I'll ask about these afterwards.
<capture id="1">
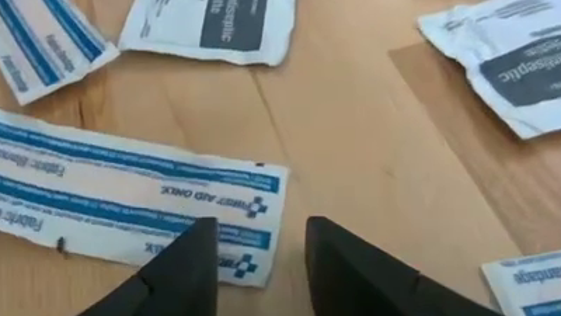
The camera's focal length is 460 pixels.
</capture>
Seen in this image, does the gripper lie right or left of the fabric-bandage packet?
right
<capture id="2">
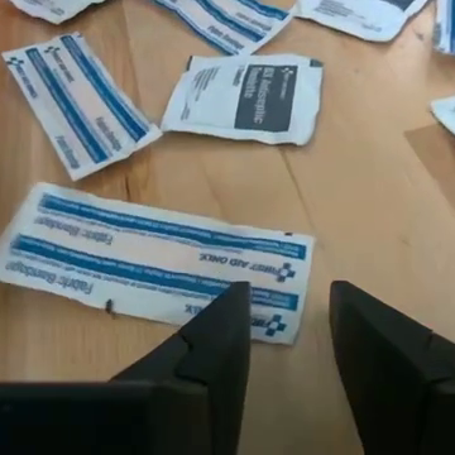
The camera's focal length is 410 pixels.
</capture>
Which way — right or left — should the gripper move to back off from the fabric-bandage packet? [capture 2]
right
